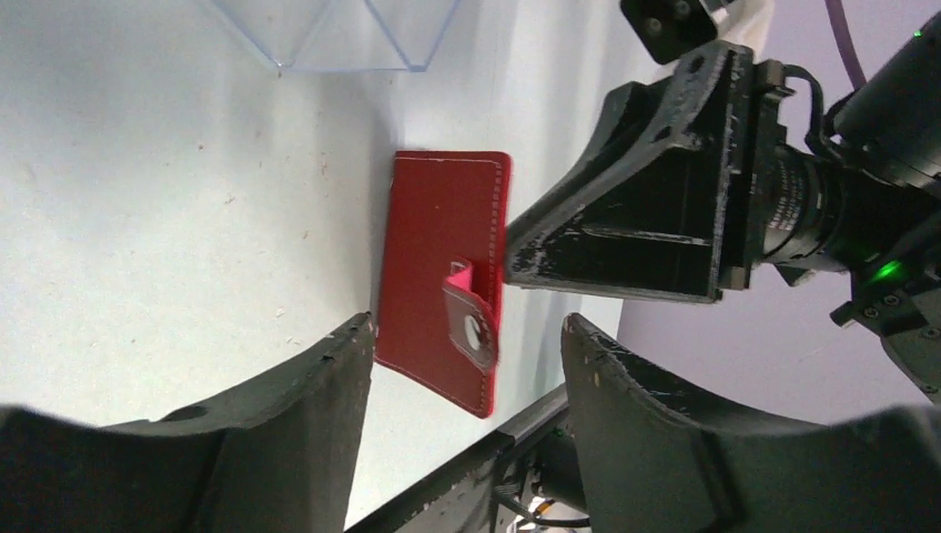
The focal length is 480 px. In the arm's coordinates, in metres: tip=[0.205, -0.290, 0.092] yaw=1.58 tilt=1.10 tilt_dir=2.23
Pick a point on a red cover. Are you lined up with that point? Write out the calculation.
Red cover: at (445, 232)
Spot straight below the gripper: (292, 281)
Gap right in the picture ≈ 0.044 m
Gap up in the picture ≈ 0.017 m
Picture right, in the arm's axes = (cos(yaw), sin(yaw)) = (cos(1.58), sin(1.58)) = (-0.009, 1.000)
Picture up, in the arm's axes = (-sin(yaw), cos(yaw)) = (-1.000, -0.009)
Move = gap right × picture right + gap up × picture up = 0.044 × (-0.009, 1.000) + 0.017 × (-1.000, -0.009) = (-0.017, 0.044) m
Goal = tip + move = (0.205, -0.290) + (-0.017, 0.044) = (0.188, -0.246) m
Length of the move = √((-0.017)² + 0.044²) = 0.047 m
Lined up (within 0.02 m)? 0.047 ≥ 0.02, so no
